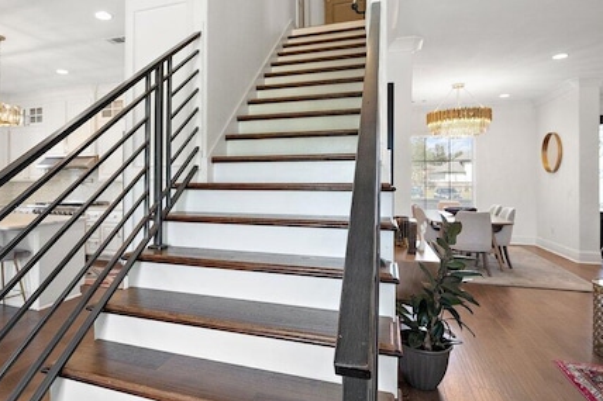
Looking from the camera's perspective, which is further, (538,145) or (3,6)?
(538,145)

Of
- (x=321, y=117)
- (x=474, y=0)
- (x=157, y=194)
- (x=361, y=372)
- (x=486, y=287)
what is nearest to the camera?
(x=361, y=372)

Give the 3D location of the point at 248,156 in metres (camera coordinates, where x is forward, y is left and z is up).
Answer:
(2.83, 0.37, 0.30)

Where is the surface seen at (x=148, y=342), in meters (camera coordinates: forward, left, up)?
(1.77, 0.67, -0.61)

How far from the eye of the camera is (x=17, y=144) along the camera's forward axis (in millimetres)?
7048

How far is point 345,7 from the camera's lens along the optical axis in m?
6.91

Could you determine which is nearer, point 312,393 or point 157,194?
point 312,393

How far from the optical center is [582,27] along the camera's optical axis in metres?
5.06

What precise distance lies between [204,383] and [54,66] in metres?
5.74

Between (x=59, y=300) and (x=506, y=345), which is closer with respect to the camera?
(x=59, y=300)

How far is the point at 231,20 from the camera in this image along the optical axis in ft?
10.6

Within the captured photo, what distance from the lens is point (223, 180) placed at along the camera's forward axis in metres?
2.89

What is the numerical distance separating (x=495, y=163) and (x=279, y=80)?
685 centimetres

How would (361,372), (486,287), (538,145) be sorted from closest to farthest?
(361,372)
(486,287)
(538,145)

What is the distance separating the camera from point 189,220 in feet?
7.53

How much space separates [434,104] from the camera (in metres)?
9.36

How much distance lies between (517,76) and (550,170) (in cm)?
226

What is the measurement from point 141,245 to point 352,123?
187cm

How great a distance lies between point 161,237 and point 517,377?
2601 millimetres

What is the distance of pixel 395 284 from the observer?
1.89m

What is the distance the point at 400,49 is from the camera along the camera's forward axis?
5.24 meters

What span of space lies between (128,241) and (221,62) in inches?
64.4

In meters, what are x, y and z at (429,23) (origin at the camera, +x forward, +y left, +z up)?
(4.78, -1.38, 1.98)
